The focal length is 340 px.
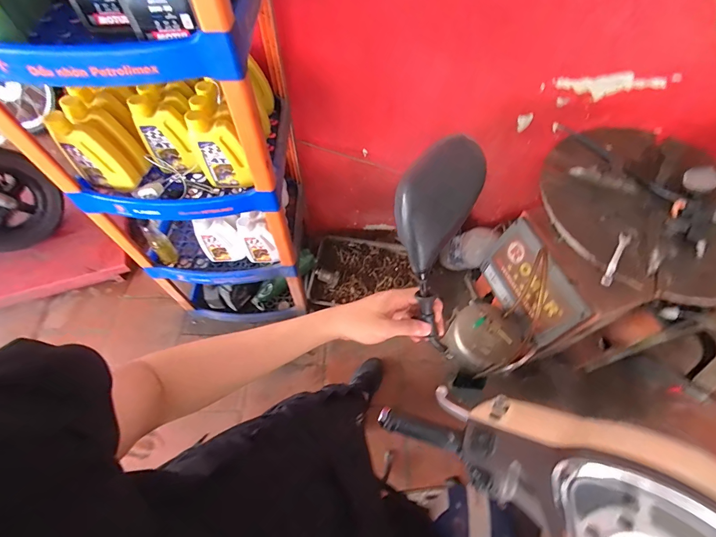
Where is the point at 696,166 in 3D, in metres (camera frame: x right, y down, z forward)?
(0.800, -0.240, 0.812)

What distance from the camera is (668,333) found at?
0.93 m

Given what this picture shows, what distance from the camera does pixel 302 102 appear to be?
1037mm

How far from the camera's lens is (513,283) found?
3.684 ft

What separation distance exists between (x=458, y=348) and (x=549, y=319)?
0.901ft

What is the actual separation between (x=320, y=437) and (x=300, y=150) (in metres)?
0.93

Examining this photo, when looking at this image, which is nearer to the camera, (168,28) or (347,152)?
(168,28)

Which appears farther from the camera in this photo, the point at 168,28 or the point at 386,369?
the point at 386,369

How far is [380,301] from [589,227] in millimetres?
649

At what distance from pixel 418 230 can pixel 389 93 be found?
0.86 metres

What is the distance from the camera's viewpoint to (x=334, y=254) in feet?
4.95

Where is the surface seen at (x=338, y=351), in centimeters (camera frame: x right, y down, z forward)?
(-8.0, 33.4, 138.2)

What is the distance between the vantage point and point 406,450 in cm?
122.0

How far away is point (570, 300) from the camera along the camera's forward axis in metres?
0.95

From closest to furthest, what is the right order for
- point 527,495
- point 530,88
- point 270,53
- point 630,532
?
point 630,532
point 527,495
point 270,53
point 530,88

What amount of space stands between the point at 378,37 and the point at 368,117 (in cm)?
23.3

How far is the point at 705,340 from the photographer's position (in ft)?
3.57

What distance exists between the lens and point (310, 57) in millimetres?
933

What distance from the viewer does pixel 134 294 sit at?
1.52 m

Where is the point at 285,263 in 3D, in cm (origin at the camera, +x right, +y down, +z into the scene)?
(-23.6, -1.5, 112.6)

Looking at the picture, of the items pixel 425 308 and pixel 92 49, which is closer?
pixel 425 308

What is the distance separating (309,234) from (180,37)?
103.4 centimetres

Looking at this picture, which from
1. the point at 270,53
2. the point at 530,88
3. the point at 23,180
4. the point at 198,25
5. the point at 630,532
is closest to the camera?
the point at 630,532
